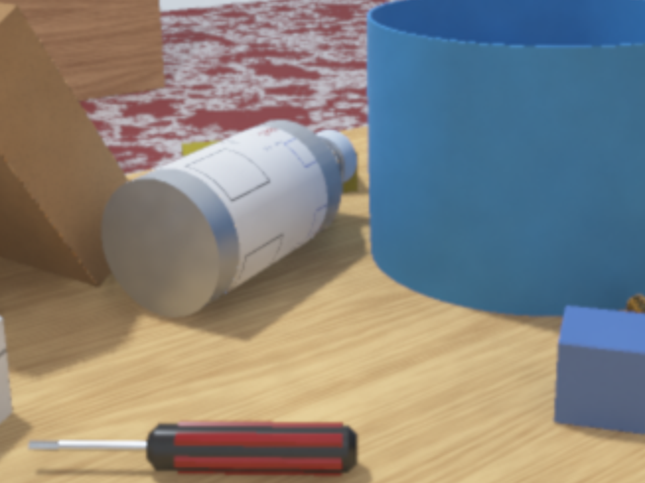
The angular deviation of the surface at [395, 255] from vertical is 2°.
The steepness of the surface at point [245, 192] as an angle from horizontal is 51°.
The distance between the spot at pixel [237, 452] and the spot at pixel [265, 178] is 16.3 cm.
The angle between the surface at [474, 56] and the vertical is 0°.
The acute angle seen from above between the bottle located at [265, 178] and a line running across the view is 60°.
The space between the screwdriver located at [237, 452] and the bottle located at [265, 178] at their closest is 9.6 cm.
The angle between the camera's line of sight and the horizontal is 21°.
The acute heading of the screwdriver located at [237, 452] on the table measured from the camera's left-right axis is 3°.
